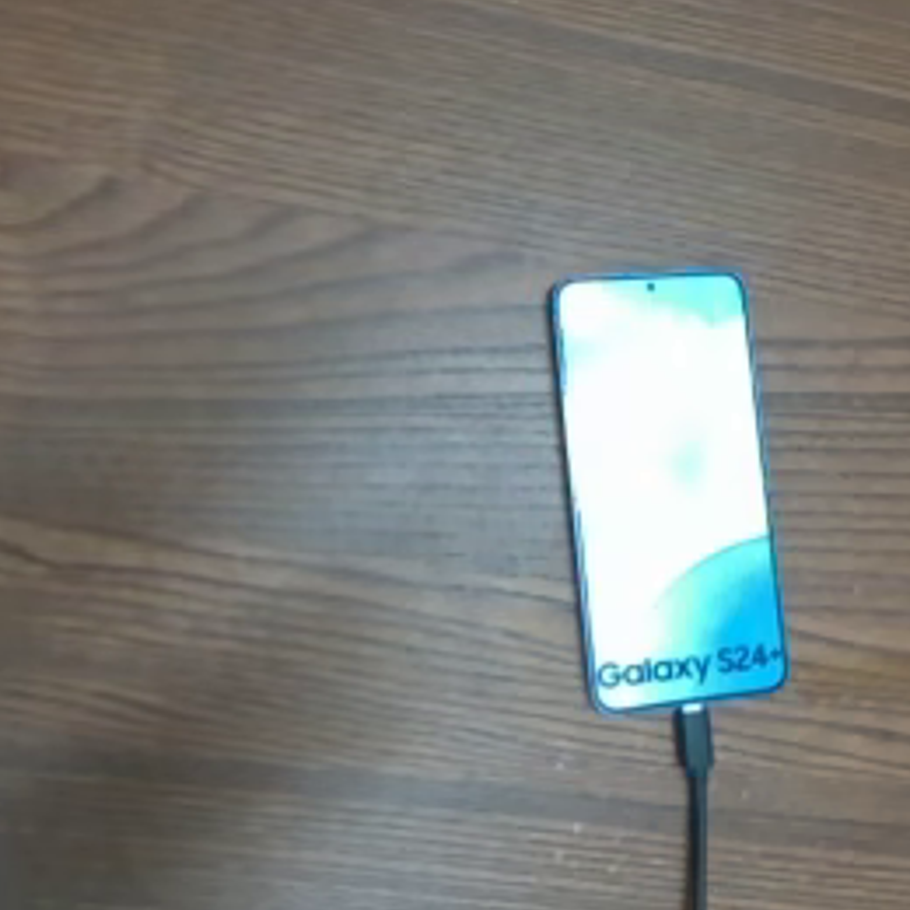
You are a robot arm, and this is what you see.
teleop here, will the phone fit between the pads at 4 inches open? Answer: yes
For this image, determine the depth of the phone. Answer: 16.6 inches
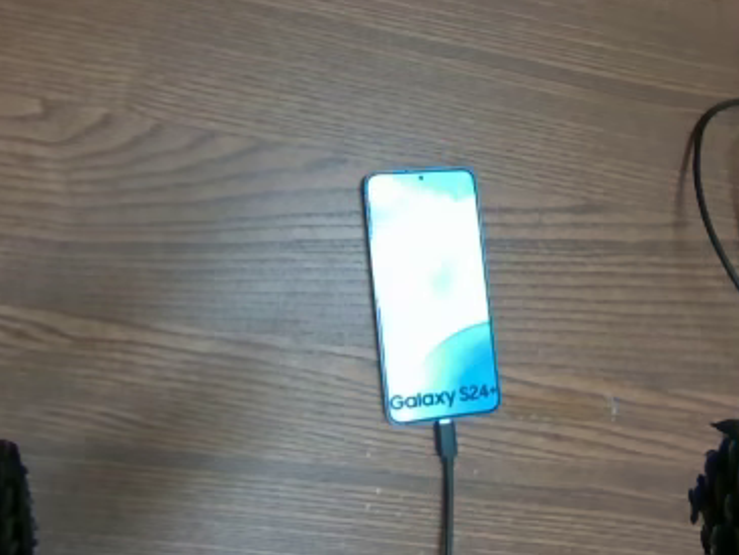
For this image, determine the depth of the phone. Answer: 16.6 inches
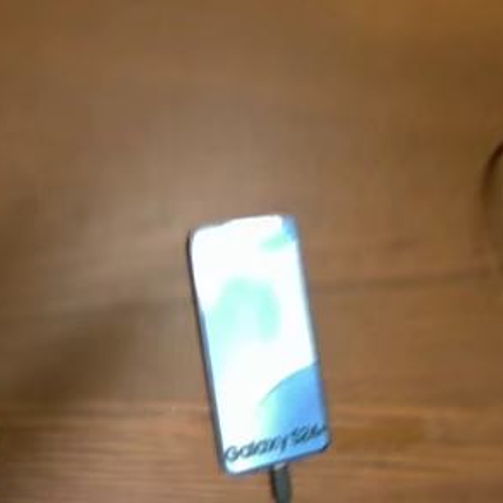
For this image, determine the depth of the phone. Answer: 14.4 inches
